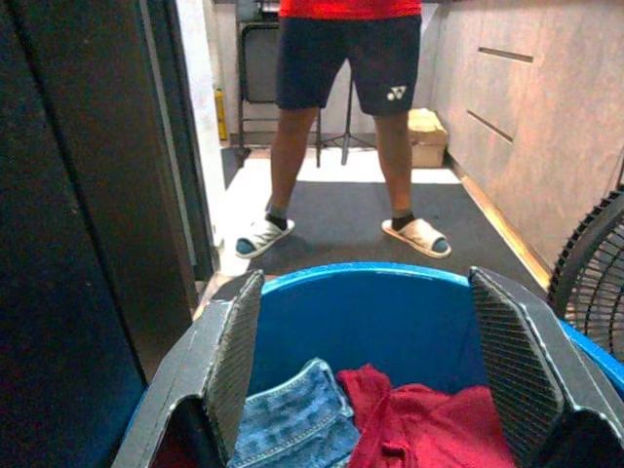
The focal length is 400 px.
The point at <601, 253> sits deeper in the scene than the point at <225, 318>, by 32 centimetres.
The point at <404, 133> is more remote from the camera than the point at <526, 411> by 115 centimetres.
The range from the camera to the point at <175, 453> is 7 centimetres.
The scene depth at the point at <523, 181> is 127 centimetres.
The estimated depth of the point at <231, 260> from the camera is 127 centimetres.
